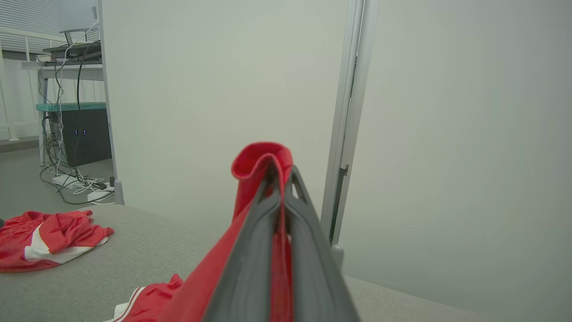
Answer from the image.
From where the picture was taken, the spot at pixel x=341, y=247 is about 66.8 cm away.
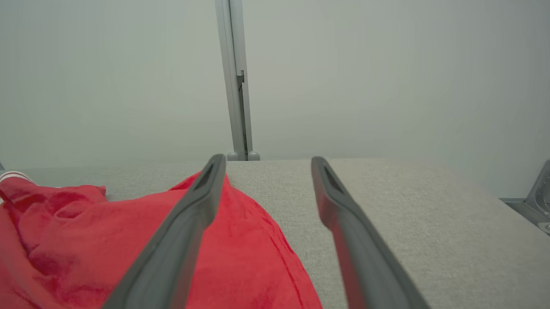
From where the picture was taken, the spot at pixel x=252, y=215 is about 26.7 cm away.
